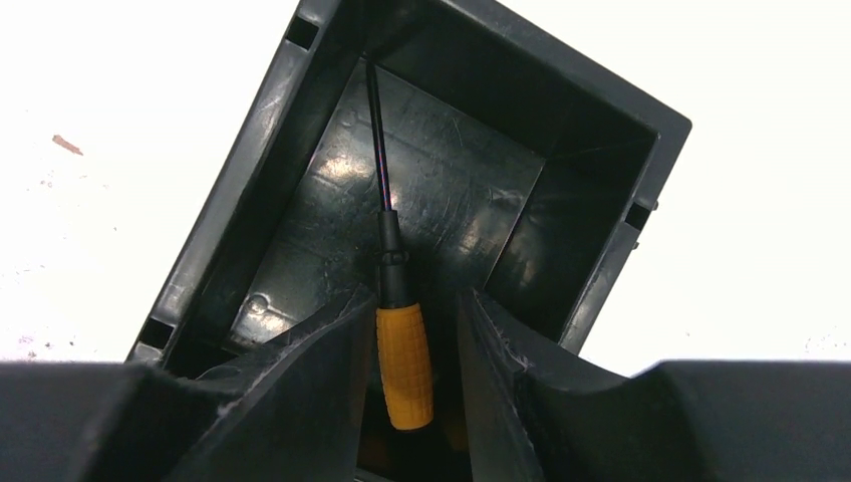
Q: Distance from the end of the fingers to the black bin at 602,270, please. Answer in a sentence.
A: It's 2.4 in.
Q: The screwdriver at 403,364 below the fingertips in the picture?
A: Yes.
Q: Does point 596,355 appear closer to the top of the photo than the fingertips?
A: No.
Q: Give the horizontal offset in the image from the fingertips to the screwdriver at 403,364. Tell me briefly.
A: Close to 0.2 in left.
